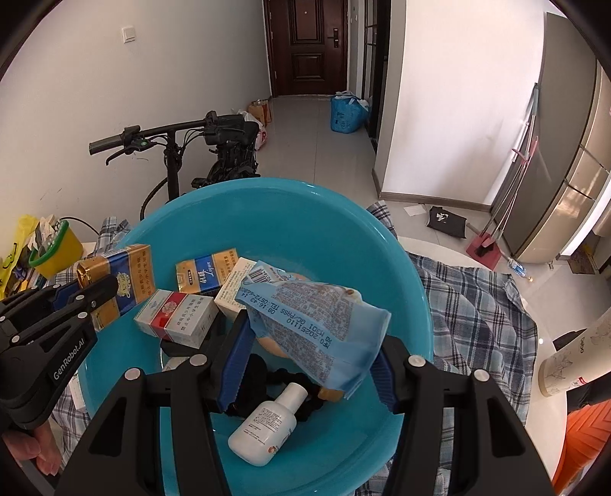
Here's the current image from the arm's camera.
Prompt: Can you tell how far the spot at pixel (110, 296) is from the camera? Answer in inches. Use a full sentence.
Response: The camera is separated from the spot at pixel (110, 296) by 5.4 in.

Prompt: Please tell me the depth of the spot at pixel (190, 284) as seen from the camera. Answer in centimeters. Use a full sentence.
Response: The spot at pixel (190, 284) sits 26.5 cm from the camera.

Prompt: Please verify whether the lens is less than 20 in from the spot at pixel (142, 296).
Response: Yes.

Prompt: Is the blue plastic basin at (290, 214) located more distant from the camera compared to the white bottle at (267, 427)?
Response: Yes.

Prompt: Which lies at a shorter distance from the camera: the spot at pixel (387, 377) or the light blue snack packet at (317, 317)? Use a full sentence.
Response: In the depth comparison of the spot at pixel (387, 377) and the light blue snack packet at (317, 317), the closer one is the spot at pixel (387, 377).

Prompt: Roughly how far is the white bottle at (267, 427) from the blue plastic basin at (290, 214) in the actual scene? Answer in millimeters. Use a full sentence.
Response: Measured in 3D, the distance from the white bottle at (267, 427) to the blue plastic basin at (290, 214) is 226 mm.

